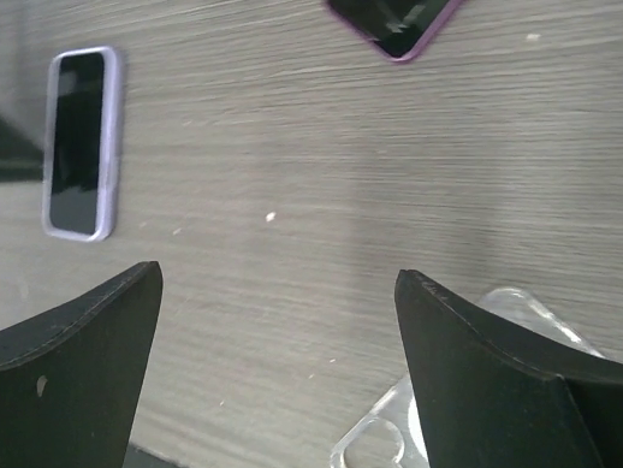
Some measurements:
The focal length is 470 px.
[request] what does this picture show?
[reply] a gripper's view of a grey wood-grain surface with two phone-like items and a clear plastic-looking piece on it.
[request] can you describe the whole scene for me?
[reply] two phone-like things with dark screens and purple-toned edges lie on a greyish wood-grain surface, one at the left and one cut off at the top. a clear plastic-looking item sits at the lower right, partly behind one of the two dark gripper fingers. a few small pale specks are scattered across the surface.
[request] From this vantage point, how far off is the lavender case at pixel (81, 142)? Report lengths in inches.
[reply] about 14.2 inches
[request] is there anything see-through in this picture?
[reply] yes, a clear plastic-looking item
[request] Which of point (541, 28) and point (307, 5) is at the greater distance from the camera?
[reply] point (307, 5)
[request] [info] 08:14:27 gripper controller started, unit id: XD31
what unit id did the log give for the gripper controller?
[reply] the log gave the unit id as XD31.
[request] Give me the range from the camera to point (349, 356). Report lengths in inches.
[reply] about 11.0 inches
